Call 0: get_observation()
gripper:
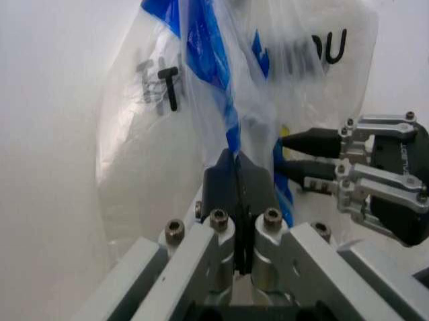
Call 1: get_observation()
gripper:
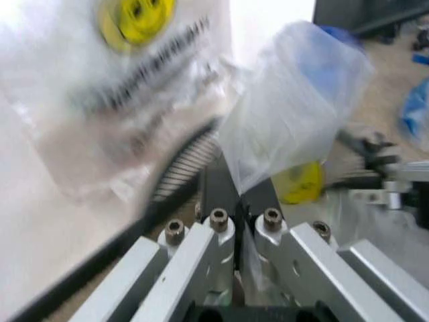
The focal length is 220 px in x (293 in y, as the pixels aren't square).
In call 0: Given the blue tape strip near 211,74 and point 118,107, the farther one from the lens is point 118,107.
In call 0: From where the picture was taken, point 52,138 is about 22.5 cm away.
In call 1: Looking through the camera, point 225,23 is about 41.9 cm away.
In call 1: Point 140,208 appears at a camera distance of 47.2 cm.
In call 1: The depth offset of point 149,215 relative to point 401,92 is -22.9 cm.
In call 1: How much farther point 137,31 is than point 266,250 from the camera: 21.3 cm.
